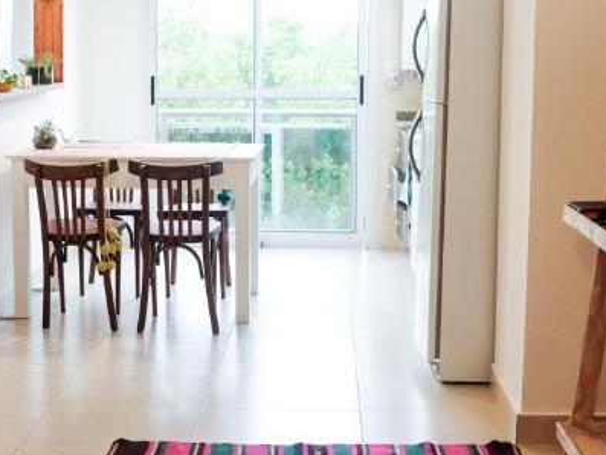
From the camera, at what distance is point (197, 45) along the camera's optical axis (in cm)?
759

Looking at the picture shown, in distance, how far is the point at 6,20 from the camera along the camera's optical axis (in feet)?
17.8

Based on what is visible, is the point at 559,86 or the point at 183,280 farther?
the point at 183,280

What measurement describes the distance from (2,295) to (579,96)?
3.23 metres

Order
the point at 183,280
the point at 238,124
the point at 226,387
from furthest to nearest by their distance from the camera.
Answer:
the point at 238,124, the point at 183,280, the point at 226,387

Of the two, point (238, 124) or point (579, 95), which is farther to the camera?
point (238, 124)

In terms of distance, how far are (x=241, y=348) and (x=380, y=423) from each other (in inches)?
44.4

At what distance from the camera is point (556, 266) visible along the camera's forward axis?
145 inches

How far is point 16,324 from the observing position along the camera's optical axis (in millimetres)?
5279

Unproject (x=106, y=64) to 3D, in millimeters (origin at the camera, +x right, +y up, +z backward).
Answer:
(-1378, 1137, -7455)

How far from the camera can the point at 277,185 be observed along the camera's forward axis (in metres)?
7.75

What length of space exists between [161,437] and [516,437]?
1.23 metres

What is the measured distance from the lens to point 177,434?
3.84 metres

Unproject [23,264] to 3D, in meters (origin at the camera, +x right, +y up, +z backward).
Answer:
(-1.38, -0.18, -5.29)

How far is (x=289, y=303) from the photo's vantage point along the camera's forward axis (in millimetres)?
5873

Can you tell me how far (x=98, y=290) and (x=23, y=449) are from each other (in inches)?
94.9

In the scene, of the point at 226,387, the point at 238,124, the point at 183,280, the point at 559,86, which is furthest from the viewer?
the point at 238,124

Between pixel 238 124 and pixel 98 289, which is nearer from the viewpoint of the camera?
pixel 98 289

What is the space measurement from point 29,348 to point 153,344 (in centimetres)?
56

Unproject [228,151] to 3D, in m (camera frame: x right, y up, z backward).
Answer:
(-0.40, 0.40, -5.67)

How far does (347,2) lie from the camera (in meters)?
7.54

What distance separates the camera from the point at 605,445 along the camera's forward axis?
11.1ft

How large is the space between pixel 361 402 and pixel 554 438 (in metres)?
0.75
